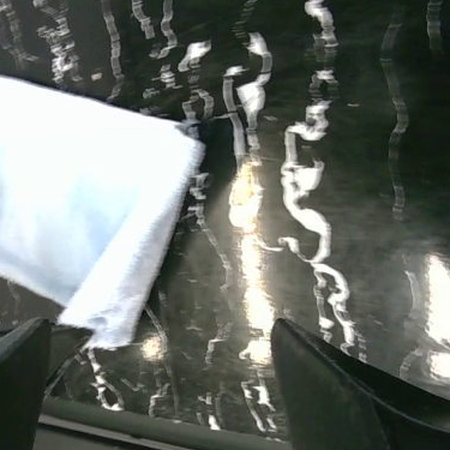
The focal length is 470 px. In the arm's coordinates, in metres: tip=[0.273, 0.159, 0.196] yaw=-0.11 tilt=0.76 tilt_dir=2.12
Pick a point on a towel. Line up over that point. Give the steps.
Towel: pixel (58, 189)
Where the gripper would land: (309, 223)
Error right in the image ~ -0.198 m
Error up in the image ~ 0.012 m
Image right, in the arm's axes = (cos(yaw), sin(yaw)) = (cos(-0.11), sin(-0.11)) = (0.994, -0.110)
Image up, in the arm's axes = (-sin(yaw), cos(yaw)) = (0.110, 0.994)
Move = error right * image right + error up * image up = -0.198 * (0.994, -0.110) + 0.012 * (0.110, 0.994) = (-0.195, 0.034) m
New position = tip + move = (0.273, 0.159) + (-0.195, 0.034) = (0.078, 0.193) m
Distance to move = sqrt((-0.195)**2 + 0.034**2) = 0.198 m
Lined up already (within 0.02 m)? 0.198 >= 0.02, so no
